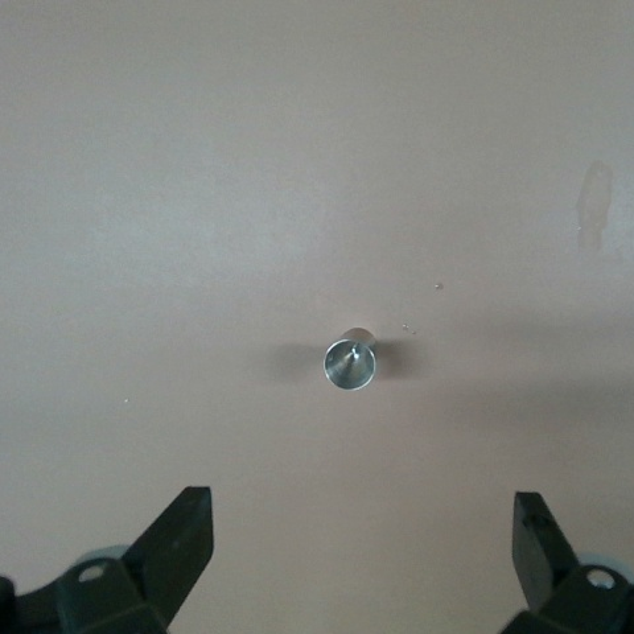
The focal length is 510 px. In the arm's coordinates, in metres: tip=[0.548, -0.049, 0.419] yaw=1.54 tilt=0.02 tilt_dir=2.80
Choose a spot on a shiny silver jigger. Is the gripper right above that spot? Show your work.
Shiny silver jigger: pixel (352, 357)
Where the gripper would land: (384, 352)
Offset right in the picture ≈ -0.031 m
Offset up in the picture ≈ 0.005 m
Picture right, in the arm's axes = (cos(yaw), sin(yaw)) = (cos(1.54), sin(1.54)) = (0.031, 1.000)
Picture up, in the arm's axes = (-sin(yaw), cos(yaw)) = (-1.000, 0.031)
Move = offset right × picture right + offset up × picture up = -0.031 × (0.031, 1.000) + 0.005 × (-1.000, 0.031) = (-0.006, -0.031) m
New position = tip + move = (0.548, -0.049) + (-0.006, -0.031) = (0.542, -0.080) m
Length of the move = √((-0.006)² + (-0.031)²) = 0.032 m
Lined up (within 0.02 m)? 0.032 ≥ 0.02, so no
